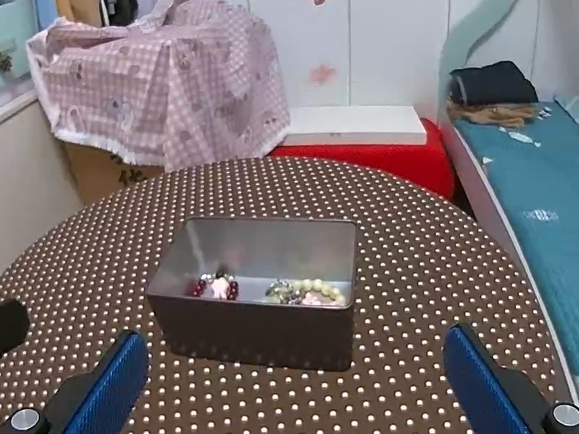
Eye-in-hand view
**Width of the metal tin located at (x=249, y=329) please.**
4.6 inches

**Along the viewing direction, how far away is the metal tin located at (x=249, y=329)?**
10.5 inches

